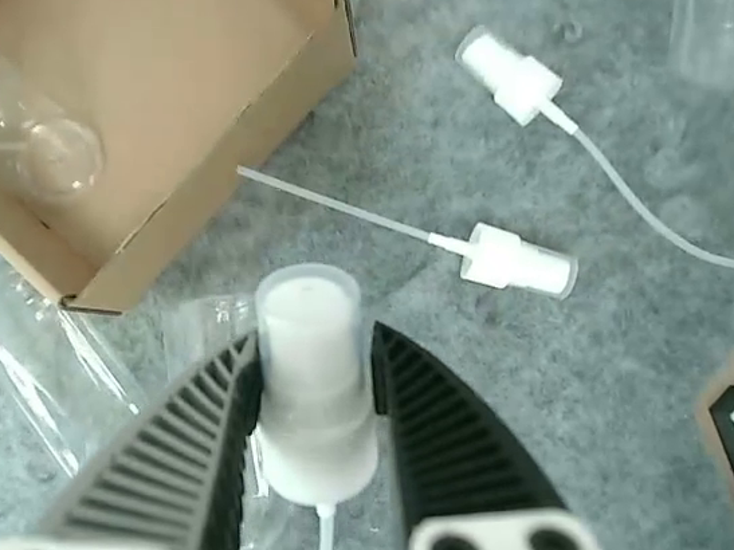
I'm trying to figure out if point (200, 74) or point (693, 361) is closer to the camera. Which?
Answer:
point (693, 361)
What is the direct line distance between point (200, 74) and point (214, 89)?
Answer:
1.1 centimeters
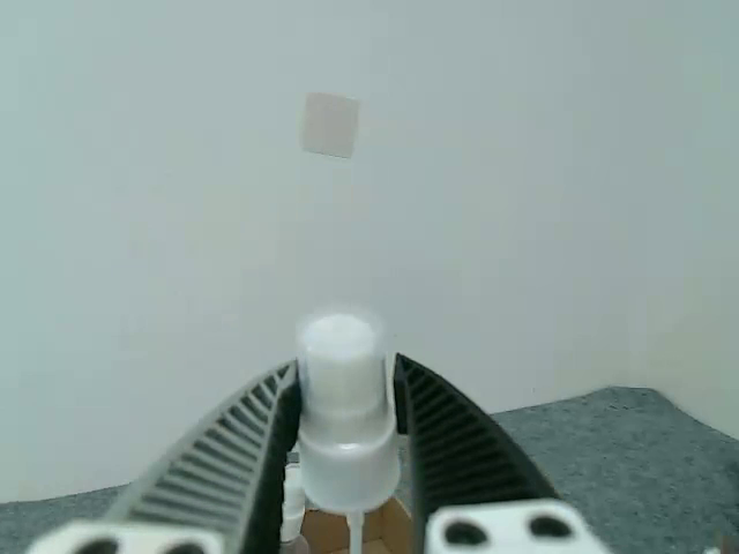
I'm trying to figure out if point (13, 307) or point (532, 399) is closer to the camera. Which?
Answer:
point (13, 307)
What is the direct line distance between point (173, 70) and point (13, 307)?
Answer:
25.0 centimeters
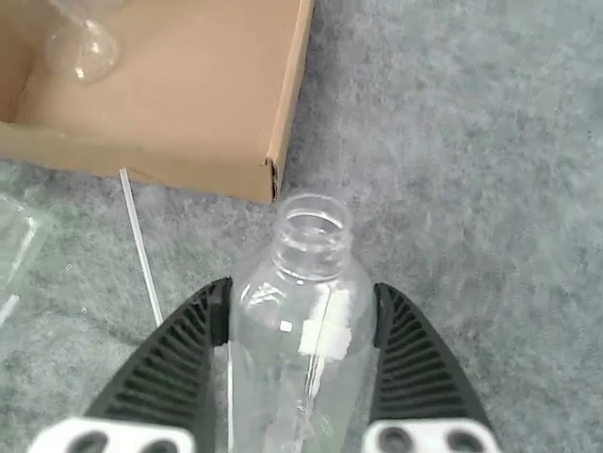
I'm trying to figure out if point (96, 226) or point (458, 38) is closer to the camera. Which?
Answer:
point (96, 226)
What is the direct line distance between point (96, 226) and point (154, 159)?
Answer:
5.8 centimeters
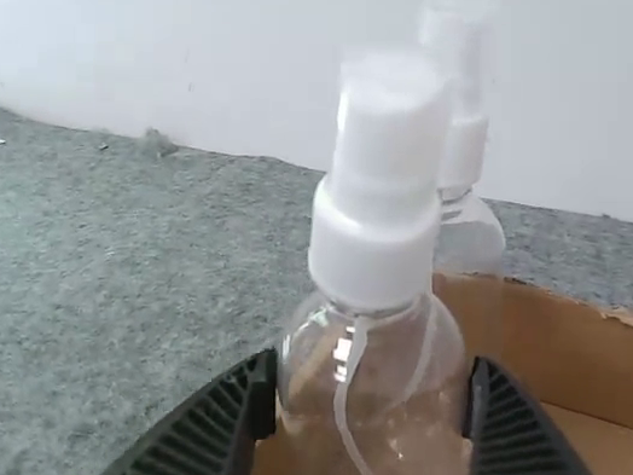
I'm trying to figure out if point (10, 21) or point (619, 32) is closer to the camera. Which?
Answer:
point (619, 32)
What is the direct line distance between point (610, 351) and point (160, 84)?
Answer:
38.0 centimeters
